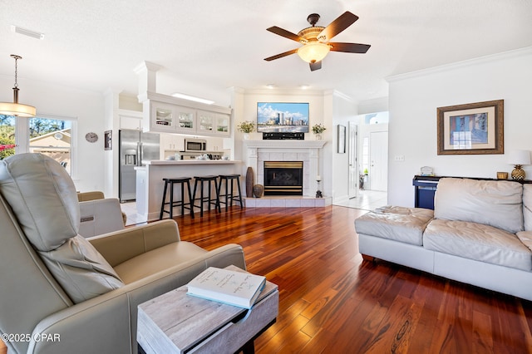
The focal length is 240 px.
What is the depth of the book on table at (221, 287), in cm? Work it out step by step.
Edges: (192, 279), (259, 296)
Actual size: about 25.6 cm
Apparent size = sqrt((259 - 192)^2 + (296 - 279)^2) = 69 px
Depth = focal length * actual size / apparent size = 240 * 25.6 / 69 = 89.0 cm
